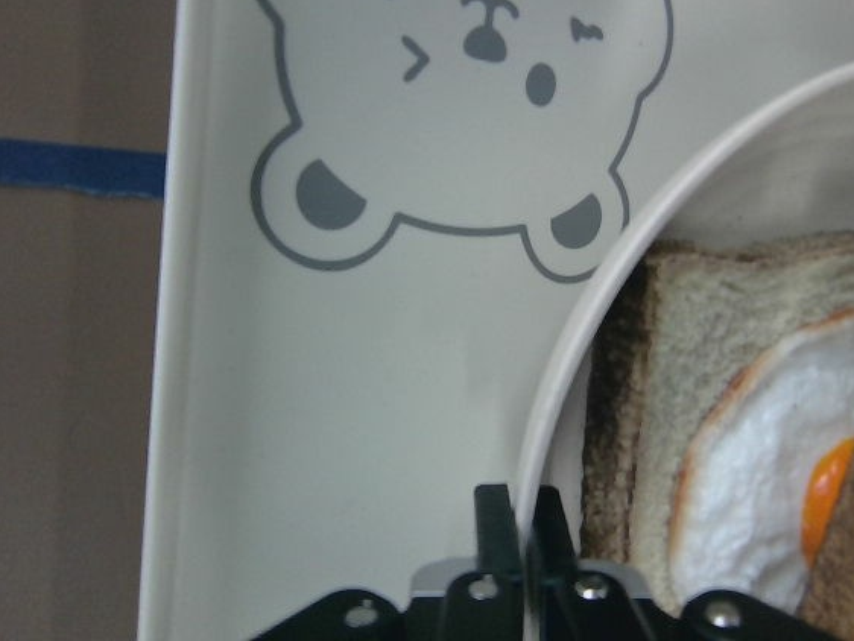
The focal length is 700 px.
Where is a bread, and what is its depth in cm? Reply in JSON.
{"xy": [696, 313], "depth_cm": 15.7}
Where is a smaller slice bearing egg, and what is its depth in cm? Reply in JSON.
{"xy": [748, 497], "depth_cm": 16.6}
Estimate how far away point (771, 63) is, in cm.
22.1
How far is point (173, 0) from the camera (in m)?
0.147
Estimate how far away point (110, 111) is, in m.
0.146
